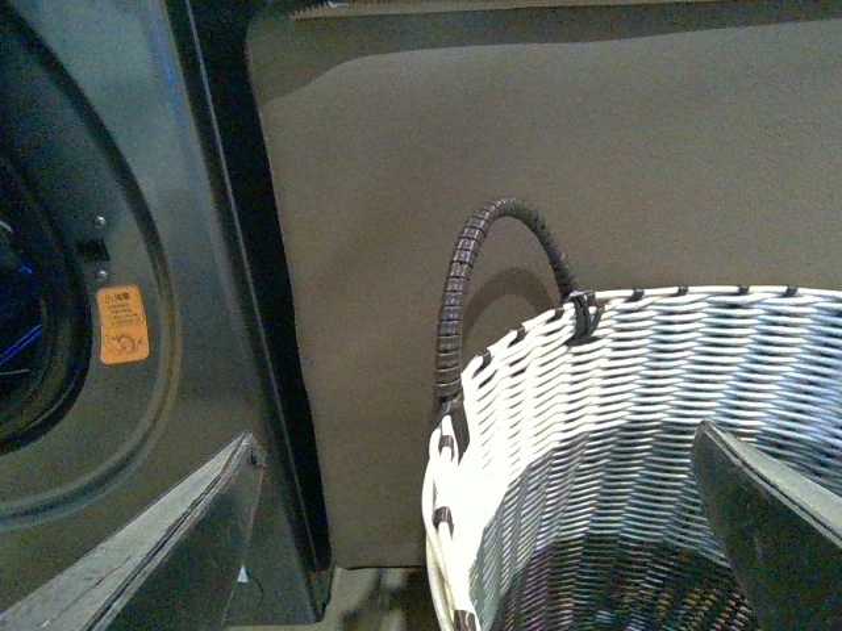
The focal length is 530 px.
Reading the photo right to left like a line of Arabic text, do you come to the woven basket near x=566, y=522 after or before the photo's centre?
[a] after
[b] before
b

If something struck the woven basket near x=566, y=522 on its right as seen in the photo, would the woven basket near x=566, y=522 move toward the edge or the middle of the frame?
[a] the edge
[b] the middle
b

